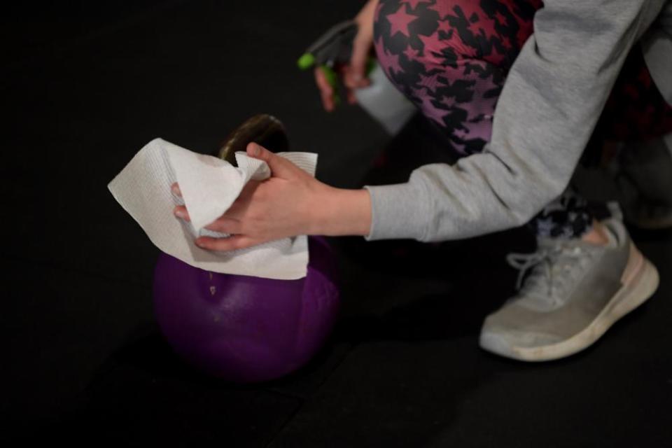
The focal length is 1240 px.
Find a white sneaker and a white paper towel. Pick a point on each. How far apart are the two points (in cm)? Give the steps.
White sneaker: pixel (569, 297), depth ≈ 151.6 cm
White paper towel: pixel (204, 207), depth ≈ 122.3 cm
Difference across the image ≈ 42.9 cm
Depth difference = 151.6 - 122.3 = 29.3 cm
Straight-line distance = √(difference across the image² + depth difference²) = √(42.9² + 29.3²) = 52.0 cm
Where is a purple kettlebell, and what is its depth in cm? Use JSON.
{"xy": [246, 316], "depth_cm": 133.1}
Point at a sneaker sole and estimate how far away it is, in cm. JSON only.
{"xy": [591, 331], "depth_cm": 148.3}
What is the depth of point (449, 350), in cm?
148.5
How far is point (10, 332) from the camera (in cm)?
147.7
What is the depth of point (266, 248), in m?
1.306
